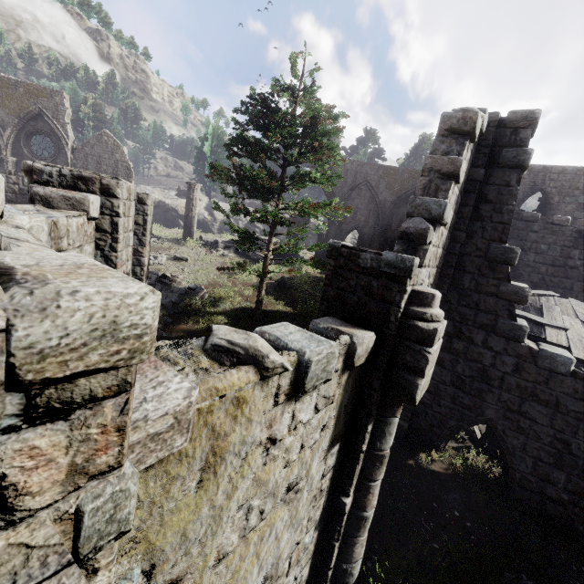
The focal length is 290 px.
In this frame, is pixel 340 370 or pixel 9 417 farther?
pixel 340 370

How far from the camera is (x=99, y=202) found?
17.2 ft

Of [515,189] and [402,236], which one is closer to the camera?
[402,236]

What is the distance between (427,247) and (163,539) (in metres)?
6.02

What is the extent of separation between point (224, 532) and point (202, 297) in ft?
46.2

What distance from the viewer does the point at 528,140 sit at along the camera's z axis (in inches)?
287

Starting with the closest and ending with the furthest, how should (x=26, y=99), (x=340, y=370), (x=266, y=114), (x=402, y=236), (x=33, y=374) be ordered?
(x=33, y=374) → (x=340, y=370) → (x=402, y=236) → (x=266, y=114) → (x=26, y=99)

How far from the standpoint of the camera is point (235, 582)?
9.77 feet

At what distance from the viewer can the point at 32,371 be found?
2.69 ft

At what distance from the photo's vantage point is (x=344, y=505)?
190 inches

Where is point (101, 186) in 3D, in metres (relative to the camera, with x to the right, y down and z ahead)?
(-3.38, -1.87, 5.19)

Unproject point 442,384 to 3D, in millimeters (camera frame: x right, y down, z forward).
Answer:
(4490, 2770, 8734)

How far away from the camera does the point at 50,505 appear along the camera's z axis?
1.00 m

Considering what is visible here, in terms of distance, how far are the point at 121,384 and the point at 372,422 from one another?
441cm

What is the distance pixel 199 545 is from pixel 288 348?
1.70 metres

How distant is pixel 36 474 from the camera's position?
36.7 inches

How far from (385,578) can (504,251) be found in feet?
25.8

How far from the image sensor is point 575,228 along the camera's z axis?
13.5 m

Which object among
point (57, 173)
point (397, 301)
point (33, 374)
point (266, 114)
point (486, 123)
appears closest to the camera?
point (33, 374)

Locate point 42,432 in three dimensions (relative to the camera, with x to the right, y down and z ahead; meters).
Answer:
(-0.78, 0.44, 0.91)

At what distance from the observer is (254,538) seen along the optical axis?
304cm

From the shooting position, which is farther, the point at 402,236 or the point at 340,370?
the point at 402,236

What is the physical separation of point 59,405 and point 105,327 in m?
0.28
